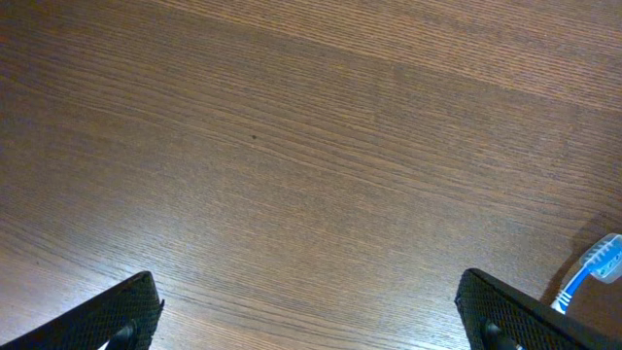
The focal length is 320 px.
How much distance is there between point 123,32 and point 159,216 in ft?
0.571

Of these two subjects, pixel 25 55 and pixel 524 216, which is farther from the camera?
pixel 25 55

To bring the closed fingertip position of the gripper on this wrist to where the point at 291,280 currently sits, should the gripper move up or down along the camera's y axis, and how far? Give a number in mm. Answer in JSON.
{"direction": "down", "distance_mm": 64}

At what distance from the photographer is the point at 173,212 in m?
0.301

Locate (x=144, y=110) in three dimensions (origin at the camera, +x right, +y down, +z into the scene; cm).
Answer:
(-15.7, -6.1, 29.4)

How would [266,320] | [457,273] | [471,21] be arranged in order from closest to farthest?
1. [471,21]
2. [457,273]
3. [266,320]

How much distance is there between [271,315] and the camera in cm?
30.0

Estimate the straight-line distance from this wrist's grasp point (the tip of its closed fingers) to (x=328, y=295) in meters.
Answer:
0.212

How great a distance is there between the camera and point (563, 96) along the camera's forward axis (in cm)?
25.3

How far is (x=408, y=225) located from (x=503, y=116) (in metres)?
0.120

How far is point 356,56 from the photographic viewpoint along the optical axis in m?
0.268

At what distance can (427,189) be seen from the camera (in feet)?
0.894

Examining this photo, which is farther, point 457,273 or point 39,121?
point 39,121

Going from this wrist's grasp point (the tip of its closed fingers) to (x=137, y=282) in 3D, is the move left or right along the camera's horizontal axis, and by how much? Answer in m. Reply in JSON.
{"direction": "left", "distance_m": 0.046}

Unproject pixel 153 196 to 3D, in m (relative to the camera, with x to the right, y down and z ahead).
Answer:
(-0.153, 0.020, 0.302)

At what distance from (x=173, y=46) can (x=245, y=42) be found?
6.8cm

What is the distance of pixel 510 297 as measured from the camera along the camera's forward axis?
73 mm

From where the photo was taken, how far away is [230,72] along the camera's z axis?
0.923 feet

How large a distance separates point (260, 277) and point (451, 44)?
0.868ft

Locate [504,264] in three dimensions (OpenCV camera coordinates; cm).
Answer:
(16.7, 7.7, 27.1)

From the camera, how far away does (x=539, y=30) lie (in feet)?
0.821

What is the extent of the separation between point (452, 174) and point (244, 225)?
0.625 feet

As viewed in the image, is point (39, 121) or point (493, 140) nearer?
point (493, 140)

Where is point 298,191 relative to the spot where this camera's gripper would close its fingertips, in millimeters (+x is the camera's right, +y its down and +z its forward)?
(-11, -20, 190)

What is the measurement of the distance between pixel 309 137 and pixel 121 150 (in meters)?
0.182

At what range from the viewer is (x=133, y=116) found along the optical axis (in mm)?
296

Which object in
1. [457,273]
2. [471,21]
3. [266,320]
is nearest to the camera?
[471,21]
